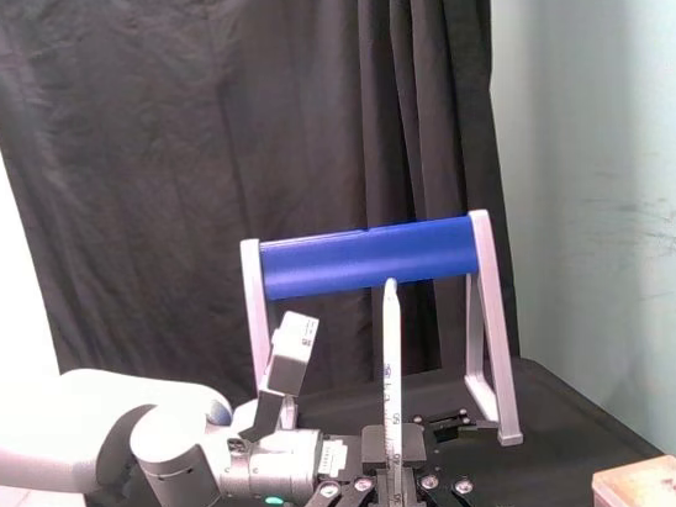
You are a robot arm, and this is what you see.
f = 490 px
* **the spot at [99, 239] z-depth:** 1.381 m
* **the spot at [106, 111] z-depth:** 1.316 m
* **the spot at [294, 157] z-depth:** 1.236 m
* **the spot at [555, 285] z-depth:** 1.182 m
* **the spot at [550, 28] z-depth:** 1.037 m
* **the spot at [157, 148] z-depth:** 1.304 m
